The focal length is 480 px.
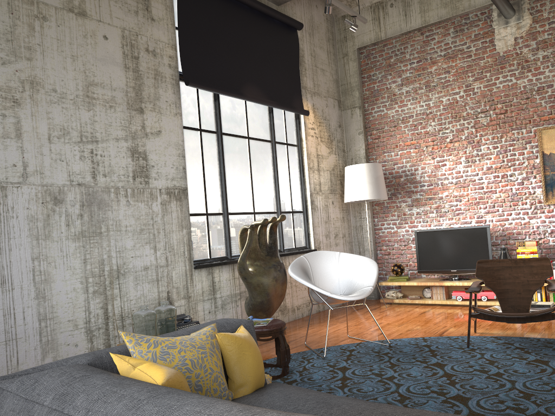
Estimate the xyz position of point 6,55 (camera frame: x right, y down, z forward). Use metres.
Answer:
(-2.27, -1.41, 4.03)

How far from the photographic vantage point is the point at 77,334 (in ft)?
14.2

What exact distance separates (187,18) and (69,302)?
352 centimetres

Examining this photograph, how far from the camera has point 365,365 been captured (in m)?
4.39

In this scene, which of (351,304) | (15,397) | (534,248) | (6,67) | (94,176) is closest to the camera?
(15,397)

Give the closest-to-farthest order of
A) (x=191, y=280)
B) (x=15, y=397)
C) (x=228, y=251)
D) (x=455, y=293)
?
(x=15, y=397), (x=191, y=280), (x=228, y=251), (x=455, y=293)

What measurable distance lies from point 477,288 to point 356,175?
3.01 meters

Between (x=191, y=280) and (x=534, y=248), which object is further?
(x=534, y=248)

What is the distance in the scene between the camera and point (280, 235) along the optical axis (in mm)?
6967

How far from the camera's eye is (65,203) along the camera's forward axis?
14.3ft

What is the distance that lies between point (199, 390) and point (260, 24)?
19.6ft

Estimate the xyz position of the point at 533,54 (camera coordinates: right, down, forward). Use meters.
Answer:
(3.59, -2.37, 6.75)

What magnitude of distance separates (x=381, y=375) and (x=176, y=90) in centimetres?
375

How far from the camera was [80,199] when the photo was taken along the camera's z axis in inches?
176

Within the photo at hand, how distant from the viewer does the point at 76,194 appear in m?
4.43

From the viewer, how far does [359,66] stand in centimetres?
833

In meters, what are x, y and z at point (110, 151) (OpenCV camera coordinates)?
(-1.65, -0.71, 4.75)

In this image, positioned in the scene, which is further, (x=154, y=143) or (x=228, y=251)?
(x=228, y=251)

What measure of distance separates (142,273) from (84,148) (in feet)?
4.47

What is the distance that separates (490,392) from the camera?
136 inches

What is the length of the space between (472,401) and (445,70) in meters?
5.67

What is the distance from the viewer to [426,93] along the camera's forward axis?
7694 mm

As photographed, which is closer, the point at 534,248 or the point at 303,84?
the point at 534,248
